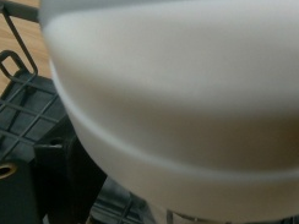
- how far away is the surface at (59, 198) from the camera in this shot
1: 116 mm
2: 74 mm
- 2
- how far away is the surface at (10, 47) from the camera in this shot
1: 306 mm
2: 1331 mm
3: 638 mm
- 1
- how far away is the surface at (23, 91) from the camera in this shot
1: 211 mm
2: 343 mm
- 1
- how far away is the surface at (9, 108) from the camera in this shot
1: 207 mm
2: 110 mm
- 1
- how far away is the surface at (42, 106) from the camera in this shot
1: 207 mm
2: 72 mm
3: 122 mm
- 1
